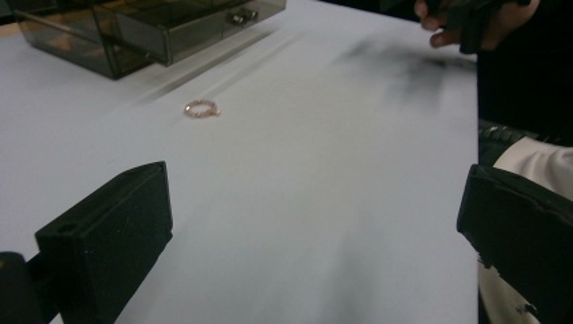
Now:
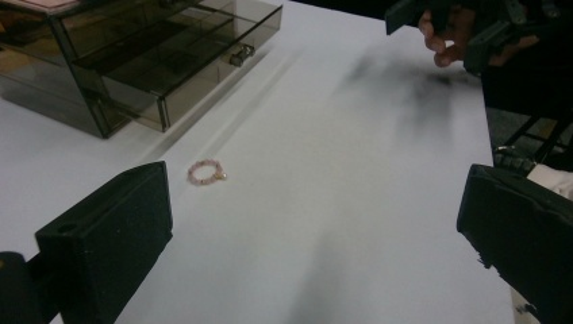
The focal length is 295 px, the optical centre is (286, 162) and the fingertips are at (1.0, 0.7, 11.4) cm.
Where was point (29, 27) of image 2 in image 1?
out of view
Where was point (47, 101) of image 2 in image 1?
[69, 45]
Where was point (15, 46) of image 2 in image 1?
out of view
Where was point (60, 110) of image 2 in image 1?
[79, 54]
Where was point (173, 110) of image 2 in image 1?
[176, 47]
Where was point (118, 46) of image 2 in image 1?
out of view
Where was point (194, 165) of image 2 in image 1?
[192, 103]
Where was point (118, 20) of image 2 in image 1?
out of view
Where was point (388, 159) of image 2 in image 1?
[375, 115]
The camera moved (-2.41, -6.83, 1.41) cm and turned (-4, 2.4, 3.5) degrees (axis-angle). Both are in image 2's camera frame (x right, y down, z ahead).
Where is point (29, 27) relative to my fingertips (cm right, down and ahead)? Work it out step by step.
Same point in image 1: out of view, so can't triangulate
Depth ≈ 19.8 cm
Right of the camera ≈ -17.5 cm
Down from the camera ≈ -9.2 cm
Offset = (right, down, depth) - fingertips = (-17.5, -9.2, 19.8) - (1.0, 0.7, 11.4) = (-18.5, -9.9, 8.4) cm
Between the fingers? no
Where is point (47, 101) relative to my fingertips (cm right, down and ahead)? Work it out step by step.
Same point in image 1: (69, 45)
Lens distortion: small
With the camera's turn undone = (69, 45) rotated by (4, -2.4, -3.5) degrees = (34, 31)
Shift in y = 31 - 101 = -70 px
Pixels from centre = 31 - 162 = -131 px
Depth = (focal length · move down - pixels from centre · move ahead) / shift = (295 · (-6.83) - (-131) · 1.41) / (-70) = (-2014.85 - (-184.71)) / (-70) = -1830.14 / (-70) = 26.1 cm
Right of the camera ≈ -21.4 cm
Down from the camera ≈ -5.4 cm
Offset = (right, down, depth) - fingertips = (-21.4, -5.4, 26.1) - (1.0, 0.7, 11.4) = (-22.4, -6.1, 14.7) cm
Between the fingers? no
